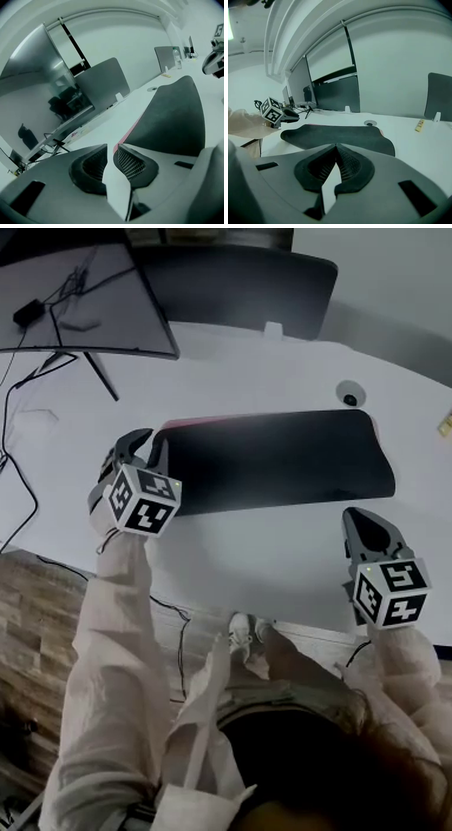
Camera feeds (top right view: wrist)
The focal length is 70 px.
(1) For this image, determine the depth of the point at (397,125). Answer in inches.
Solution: About 10.4 in
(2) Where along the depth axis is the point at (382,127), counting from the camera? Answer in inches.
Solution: About 10.7 in
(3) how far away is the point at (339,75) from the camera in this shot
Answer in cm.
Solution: About 90.1 cm
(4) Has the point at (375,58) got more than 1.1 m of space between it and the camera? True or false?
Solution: False
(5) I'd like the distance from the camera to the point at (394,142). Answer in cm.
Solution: About 18.2 cm
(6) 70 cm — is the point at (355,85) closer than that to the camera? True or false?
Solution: True
